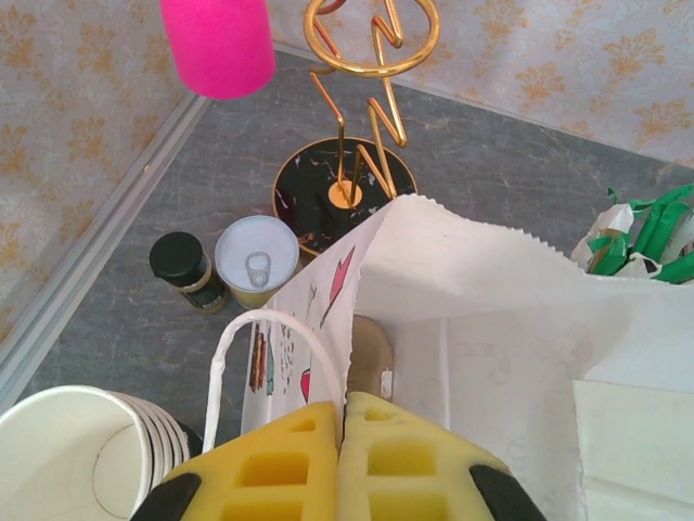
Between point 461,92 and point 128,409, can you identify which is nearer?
point 128,409

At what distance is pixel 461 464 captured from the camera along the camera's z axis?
63 mm

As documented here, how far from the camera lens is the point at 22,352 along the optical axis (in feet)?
1.34

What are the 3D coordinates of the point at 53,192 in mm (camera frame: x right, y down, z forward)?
(-305, -73, 447)

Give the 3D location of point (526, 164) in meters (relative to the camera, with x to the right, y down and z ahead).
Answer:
(0.219, -0.115, 0.503)

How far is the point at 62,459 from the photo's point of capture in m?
0.27

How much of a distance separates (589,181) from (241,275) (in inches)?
16.15

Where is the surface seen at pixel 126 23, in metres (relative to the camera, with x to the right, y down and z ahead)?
(-0.233, -0.258, 0.457)

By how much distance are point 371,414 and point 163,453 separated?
8.00 inches

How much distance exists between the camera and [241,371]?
39.7cm

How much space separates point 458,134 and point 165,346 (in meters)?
0.41

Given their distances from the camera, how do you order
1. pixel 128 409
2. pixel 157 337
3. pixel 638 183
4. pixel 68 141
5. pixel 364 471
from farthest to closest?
1. pixel 638 183
2. pixel 68 141
3. pixel 157 337
4. pixel 128 409
5. pixel 364 471

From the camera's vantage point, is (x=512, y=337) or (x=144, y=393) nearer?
(x=512, y=337)

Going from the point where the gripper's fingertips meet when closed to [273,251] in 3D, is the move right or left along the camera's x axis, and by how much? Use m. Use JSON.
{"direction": "left", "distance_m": 0.062}

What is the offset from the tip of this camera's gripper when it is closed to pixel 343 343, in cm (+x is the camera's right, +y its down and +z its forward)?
(-0.1, -1.6, 0.5)

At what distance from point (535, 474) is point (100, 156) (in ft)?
1.71

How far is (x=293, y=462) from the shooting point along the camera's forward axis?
2.78 inches

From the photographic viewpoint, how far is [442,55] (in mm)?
527

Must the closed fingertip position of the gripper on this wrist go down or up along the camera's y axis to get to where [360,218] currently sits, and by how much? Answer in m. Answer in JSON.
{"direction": "up", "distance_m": 0.079}

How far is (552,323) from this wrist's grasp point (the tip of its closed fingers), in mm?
123

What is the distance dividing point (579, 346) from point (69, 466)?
1.007ft

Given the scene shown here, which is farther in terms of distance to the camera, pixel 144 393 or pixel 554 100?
pixel 554 100

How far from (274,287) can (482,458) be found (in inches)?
12.37

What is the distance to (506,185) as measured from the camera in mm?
490

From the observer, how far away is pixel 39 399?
8.57 inches

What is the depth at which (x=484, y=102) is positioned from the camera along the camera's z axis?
0.55 metres

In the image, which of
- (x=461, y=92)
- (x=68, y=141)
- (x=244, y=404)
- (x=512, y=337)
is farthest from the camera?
(x=461, y=92)
